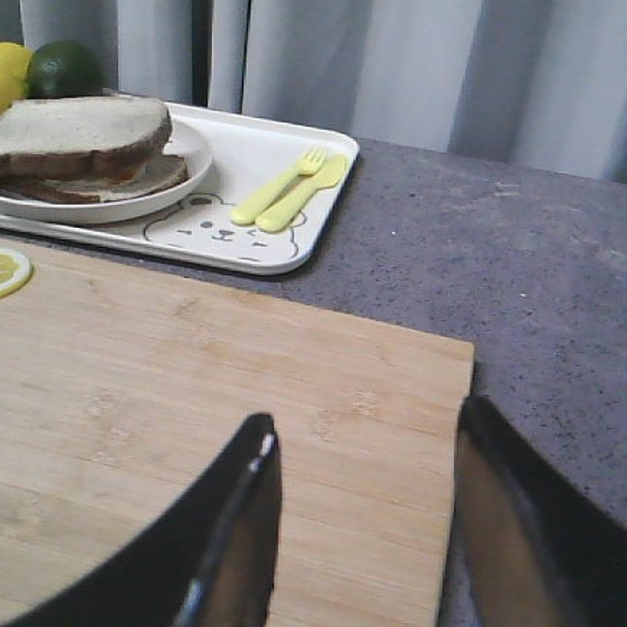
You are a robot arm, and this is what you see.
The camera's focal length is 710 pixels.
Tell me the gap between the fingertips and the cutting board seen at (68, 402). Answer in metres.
0.278m
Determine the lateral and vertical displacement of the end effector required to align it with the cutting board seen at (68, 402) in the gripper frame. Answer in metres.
0.148m left / 0.116m down
